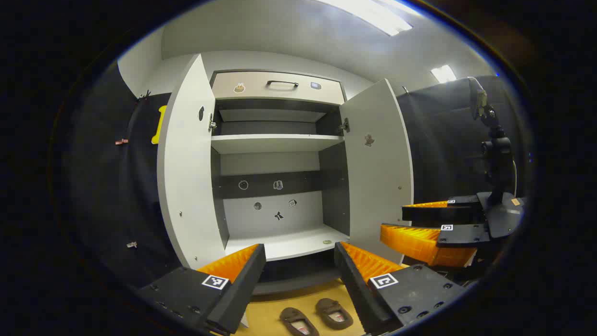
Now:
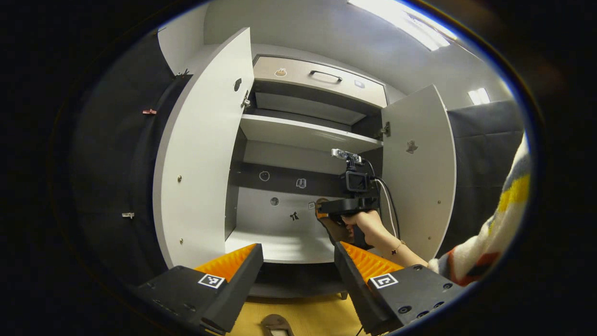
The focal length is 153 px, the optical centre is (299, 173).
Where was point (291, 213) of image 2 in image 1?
[275, 213]
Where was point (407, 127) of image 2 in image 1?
[364, 123]
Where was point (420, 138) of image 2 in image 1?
[376, 131]
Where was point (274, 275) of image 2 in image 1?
[273, 270]
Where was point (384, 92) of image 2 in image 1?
[340, 88]
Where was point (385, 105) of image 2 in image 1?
[342, 101]
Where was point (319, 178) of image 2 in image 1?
[294, 177]
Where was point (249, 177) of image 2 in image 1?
[230, 189]
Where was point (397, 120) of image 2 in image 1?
[354, 116]
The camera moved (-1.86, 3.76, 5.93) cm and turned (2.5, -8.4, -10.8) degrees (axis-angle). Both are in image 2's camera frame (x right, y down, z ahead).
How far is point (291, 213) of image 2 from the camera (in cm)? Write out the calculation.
Match in image 1: (275, 213)
Lens distortion: too large to triangulate
Depth ≈ 69.4 cm
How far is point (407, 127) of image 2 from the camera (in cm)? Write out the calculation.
Match in image 1: (364, 123)
Lens distortion: too large to triangulate
Depth ≈ 35.8 cm
